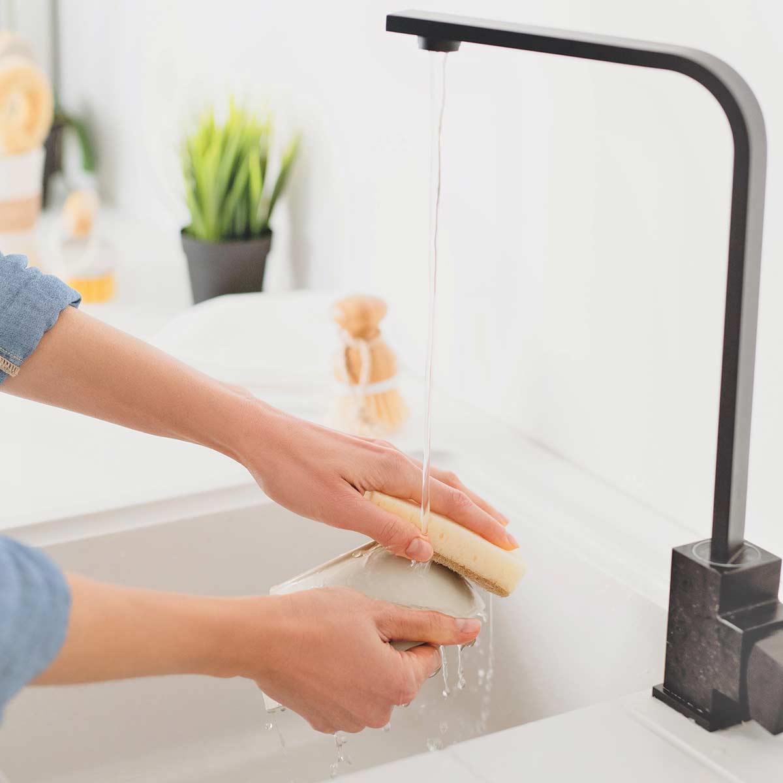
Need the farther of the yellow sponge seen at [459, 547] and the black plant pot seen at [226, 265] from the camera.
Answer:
The black plant pot.
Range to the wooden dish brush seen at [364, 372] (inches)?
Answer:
49.2 inches.
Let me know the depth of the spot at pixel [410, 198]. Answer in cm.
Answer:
140.4 centimeters.
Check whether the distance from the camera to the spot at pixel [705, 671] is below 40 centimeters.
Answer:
No.
